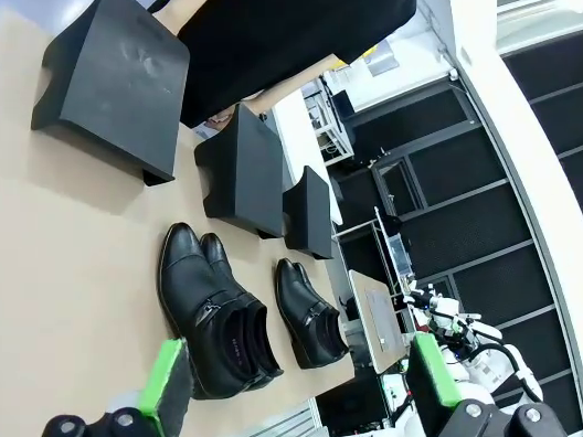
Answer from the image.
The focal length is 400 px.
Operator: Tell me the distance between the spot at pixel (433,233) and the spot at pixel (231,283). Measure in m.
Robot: 4.411m
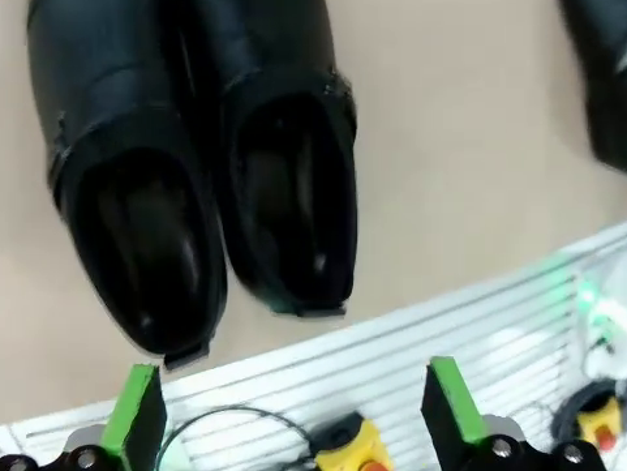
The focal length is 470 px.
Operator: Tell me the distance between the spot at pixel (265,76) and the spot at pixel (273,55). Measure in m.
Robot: 0.016m
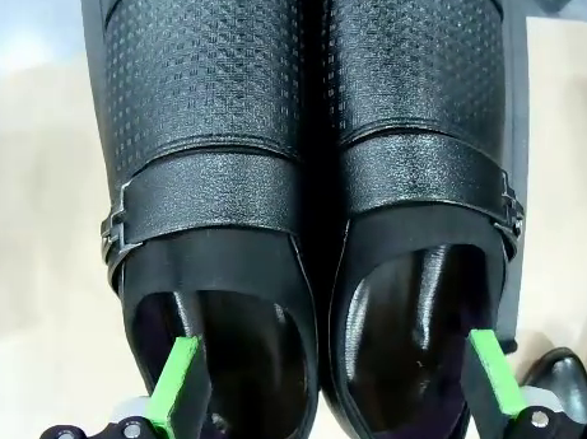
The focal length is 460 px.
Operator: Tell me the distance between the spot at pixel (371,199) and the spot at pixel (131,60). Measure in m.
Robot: 0.094m
